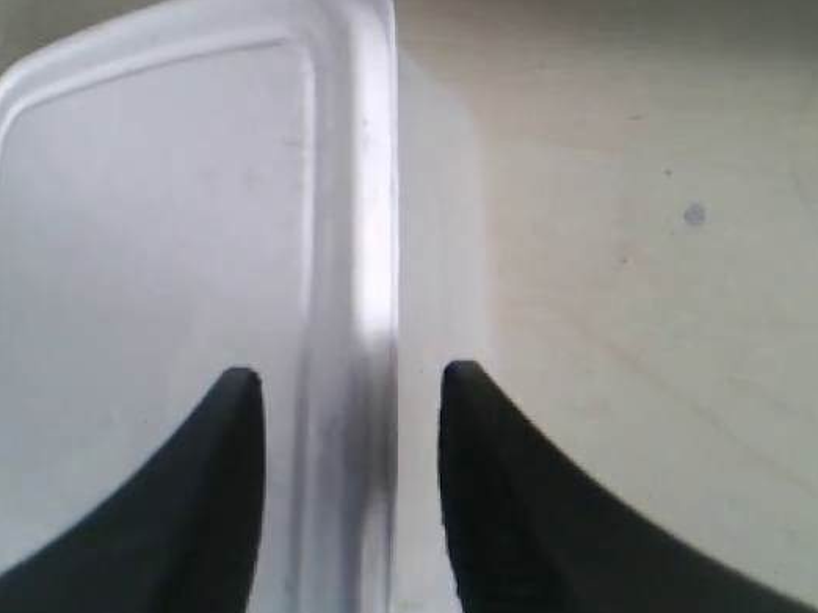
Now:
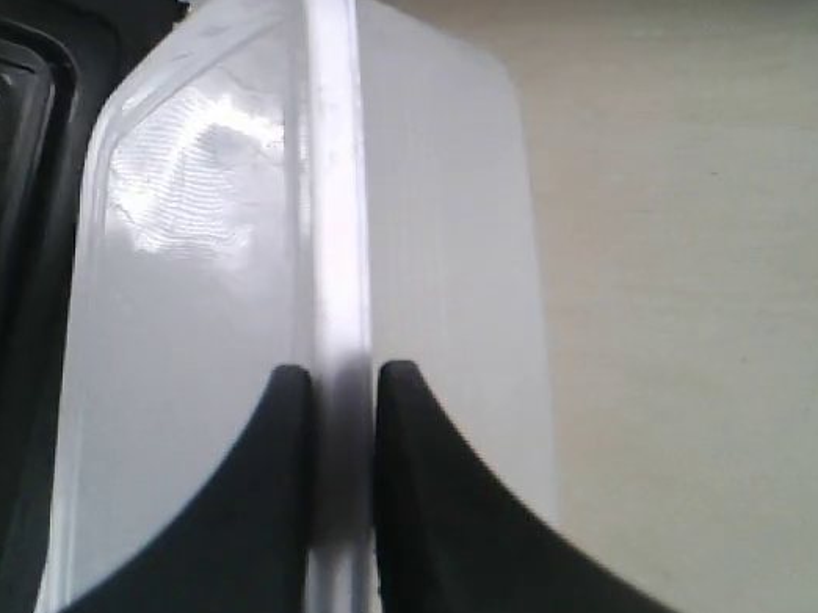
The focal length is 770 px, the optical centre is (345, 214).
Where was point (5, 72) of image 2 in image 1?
out of view
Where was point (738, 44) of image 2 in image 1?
[514, 67]
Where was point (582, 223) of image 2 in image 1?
hidden
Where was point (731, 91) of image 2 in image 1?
[504, 112]
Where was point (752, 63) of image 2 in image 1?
[524, 87]
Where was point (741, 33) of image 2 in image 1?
[517, 57]
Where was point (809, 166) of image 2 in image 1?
[563, 191]
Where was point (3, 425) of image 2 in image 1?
out of view
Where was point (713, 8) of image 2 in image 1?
[496, 29]
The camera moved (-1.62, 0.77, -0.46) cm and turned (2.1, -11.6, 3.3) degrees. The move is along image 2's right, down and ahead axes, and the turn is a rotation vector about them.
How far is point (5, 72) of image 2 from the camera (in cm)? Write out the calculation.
Match in image 1: out of view, so can't triangulate
Estimated depth ≈ 33.2 cm
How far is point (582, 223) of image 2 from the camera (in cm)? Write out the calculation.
Match in image 1: hidden, so can't triangulate
Estimated depth ≈ 21.4 cm
